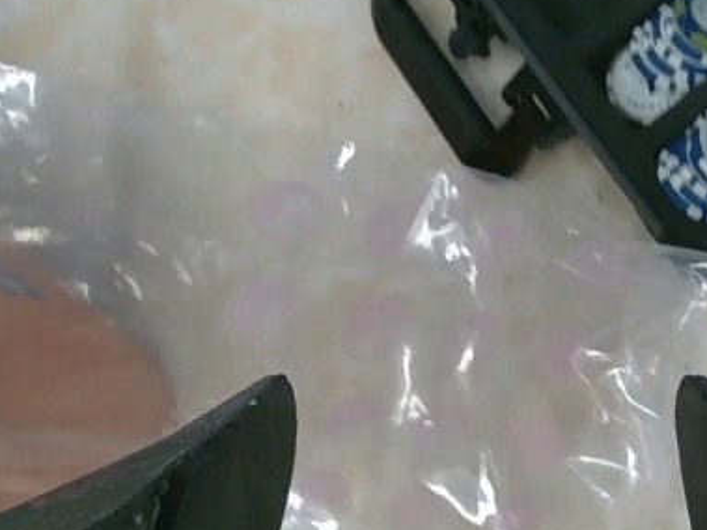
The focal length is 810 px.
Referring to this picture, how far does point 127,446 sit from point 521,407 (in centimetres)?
21.9

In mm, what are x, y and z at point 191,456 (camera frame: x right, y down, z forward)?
(-19, 24, 104)

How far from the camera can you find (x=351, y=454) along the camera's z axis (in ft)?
1.373

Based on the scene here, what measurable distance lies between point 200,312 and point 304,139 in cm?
11.4

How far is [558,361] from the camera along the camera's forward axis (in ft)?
1.224

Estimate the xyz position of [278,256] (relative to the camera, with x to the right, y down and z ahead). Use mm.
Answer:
(-38, -4, 458)

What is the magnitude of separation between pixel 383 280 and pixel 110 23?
0.858 ft

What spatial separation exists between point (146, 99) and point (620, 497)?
0.362m

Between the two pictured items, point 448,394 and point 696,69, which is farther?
point 448,394

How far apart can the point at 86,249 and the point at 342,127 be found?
0.179 meters

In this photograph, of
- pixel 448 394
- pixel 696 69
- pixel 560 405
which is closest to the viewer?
pixel 696 69

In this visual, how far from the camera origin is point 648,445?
347 mm

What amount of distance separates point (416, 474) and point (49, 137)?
32.7 cm

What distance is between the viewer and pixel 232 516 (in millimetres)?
115

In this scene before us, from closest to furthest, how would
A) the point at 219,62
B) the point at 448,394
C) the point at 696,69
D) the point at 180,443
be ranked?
the point at 180,443 → the point at 696,69 → the point at 448,394 → the point at 219,62

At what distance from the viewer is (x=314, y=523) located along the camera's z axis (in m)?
0.423

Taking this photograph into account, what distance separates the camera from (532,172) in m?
0.393

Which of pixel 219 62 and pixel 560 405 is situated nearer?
pixel 560 405

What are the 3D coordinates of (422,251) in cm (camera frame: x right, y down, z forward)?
(3.7, -0.7, 41.7)

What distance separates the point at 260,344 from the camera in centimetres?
45.5

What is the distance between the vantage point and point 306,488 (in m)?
0.428

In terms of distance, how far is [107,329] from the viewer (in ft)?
1.622

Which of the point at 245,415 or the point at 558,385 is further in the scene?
the point at 558,385
